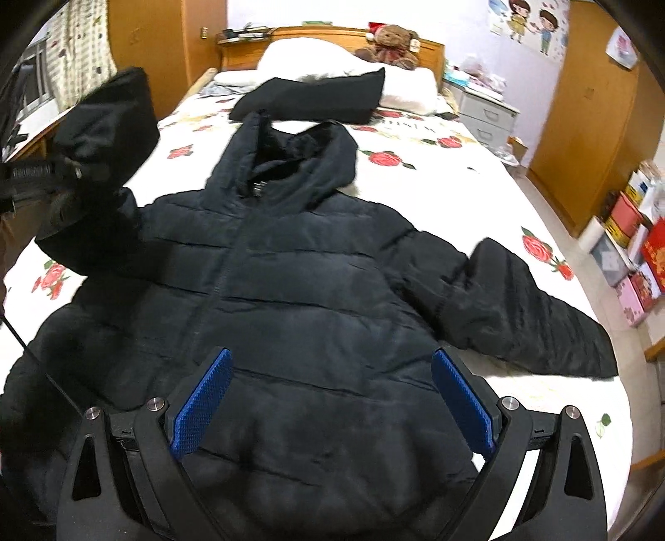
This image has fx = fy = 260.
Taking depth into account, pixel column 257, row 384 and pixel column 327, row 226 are 21.2 cm apart.
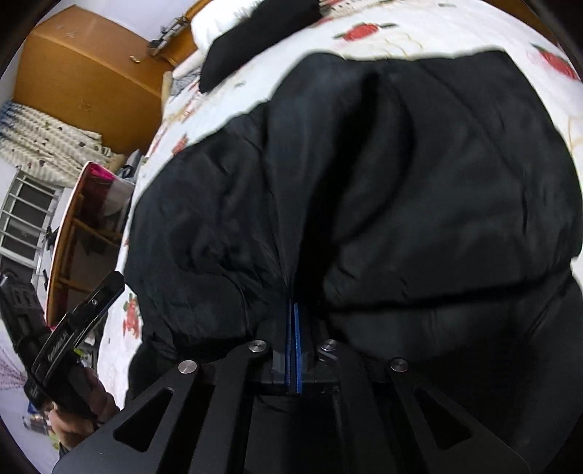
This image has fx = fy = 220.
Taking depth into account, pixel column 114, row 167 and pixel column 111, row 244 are 57.2 cm apart.
